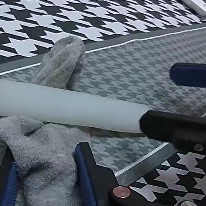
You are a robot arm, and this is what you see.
- how far away is point (26, 101) from the camera in this shot
[inches]
- Looks like 4.9 inches.
- Is the grey sock at pixel (53, 180) at a shallower depth than the white foam bar at pixel (64, 106)? (Y/N)
- Y
- Can you tell how far point (203, 150) is from the camera? [inches]
- Roughly 4.3 inches from the viewpoint.
- Compute the depth of point (35, 147) in camera coordinates. [inches]
- 4.1 inches or so.
- Is point (41, 53) at less than 5 inches from the camera? (Y/N)
- N
- Could you tell me how far apart the grey sock at pixel (53, 180) and the white foam bar at pixel (64, 106) really are? [inches]
- Straight line: 1.9 inches.
- Compute the norm of the vector from point (157, 1) to point (203, 150). [inches]
- Around 11.6 inches.
